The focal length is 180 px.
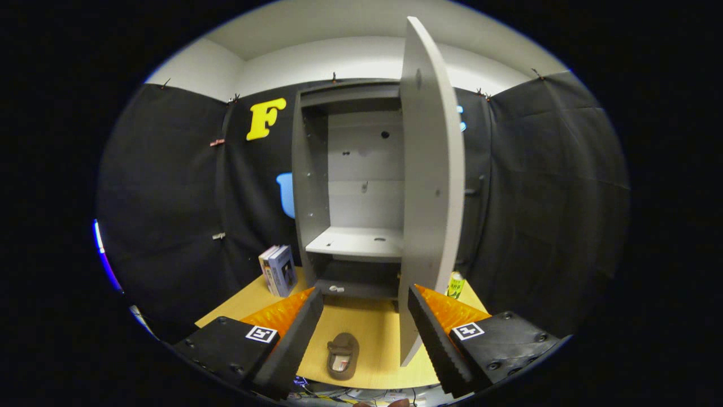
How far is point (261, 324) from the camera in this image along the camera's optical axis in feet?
0.25

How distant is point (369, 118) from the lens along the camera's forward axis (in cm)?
72.6

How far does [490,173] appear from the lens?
0.94 metres

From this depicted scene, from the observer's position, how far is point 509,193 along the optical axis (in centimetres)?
82.0

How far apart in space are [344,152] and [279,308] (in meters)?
0.78

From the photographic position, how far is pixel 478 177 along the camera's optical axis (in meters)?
0.95

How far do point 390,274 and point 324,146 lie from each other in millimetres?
693

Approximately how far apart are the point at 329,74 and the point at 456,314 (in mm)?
1356

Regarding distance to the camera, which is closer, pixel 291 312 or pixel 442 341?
pixel 442 341

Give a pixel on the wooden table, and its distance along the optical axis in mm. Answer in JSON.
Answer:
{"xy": [372, 328], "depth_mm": 552}

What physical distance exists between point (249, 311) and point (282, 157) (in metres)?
0.94

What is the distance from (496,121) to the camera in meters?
0.82

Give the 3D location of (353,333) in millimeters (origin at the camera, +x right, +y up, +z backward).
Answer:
(-45, -507, -526)

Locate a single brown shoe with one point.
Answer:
(343, 354)

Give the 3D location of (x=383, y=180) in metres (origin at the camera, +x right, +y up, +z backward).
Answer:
(0.076, 0.152, -0.787)

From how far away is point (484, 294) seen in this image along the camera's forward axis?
93.8cm

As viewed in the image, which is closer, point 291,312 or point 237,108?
point 291,312

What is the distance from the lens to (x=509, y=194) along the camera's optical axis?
0.82 m

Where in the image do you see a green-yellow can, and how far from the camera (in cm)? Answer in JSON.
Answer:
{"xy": [455, 285], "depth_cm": 67.0}

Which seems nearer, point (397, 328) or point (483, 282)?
point (397, 328)

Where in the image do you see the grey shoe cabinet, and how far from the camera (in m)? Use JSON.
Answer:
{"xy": [317, 186], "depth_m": 0.694}

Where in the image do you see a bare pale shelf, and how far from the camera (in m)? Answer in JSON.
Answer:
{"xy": [357, 241], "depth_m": 0.676}
